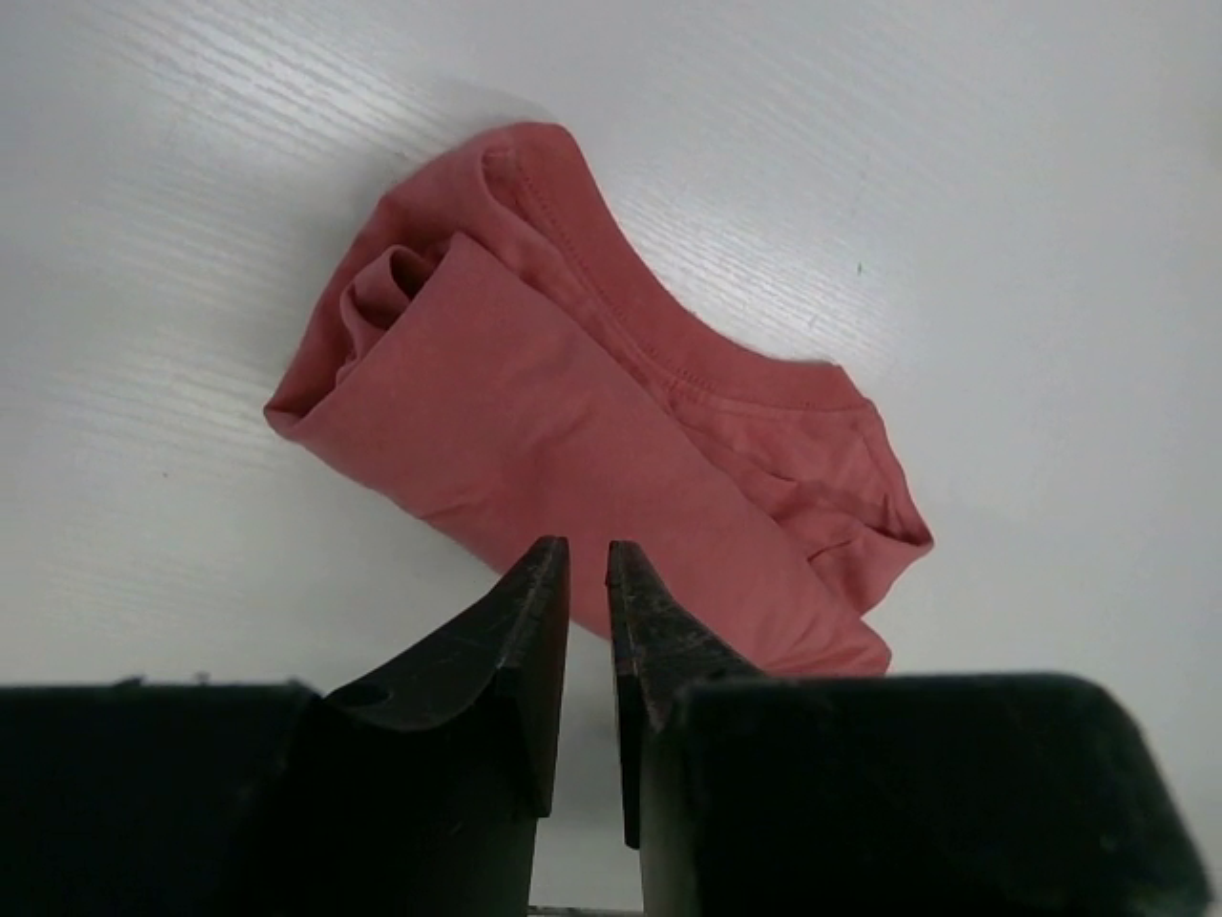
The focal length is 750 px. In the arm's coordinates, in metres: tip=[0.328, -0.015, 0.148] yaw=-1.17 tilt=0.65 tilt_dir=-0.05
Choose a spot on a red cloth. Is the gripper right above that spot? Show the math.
Red cloth: at (499, 367)
Where the gripper would land: (500, 425)
Error right in the picture ~ 0.001 m
Error up in the picture ~ 0.019 m
Picture right, in the arm's axes = (cos(yaw), sin(yaw)) = (cos(-1.17), sin(-1.17)) = (0.390, -0.921)
Picture up, in the arm's axes = (-sin(yaw), cos(yaw)) = (0.921, 0.390)
Move = error right * picture right + error up * picture up = 0.001 * (0.390, -0.921) + 0.019 * (0.921, 0.390) = (0.018, 0.006) m
Goal = tip + move = (0.328, -0.015) + (0.018, 0.006) = (0.346, -0.009) m
Distance to move = sqrt(0.018**2 + 0.006**2) = 0.019 m
Lined up (within 0.02 m)? 0.019 < 0.02, so yes
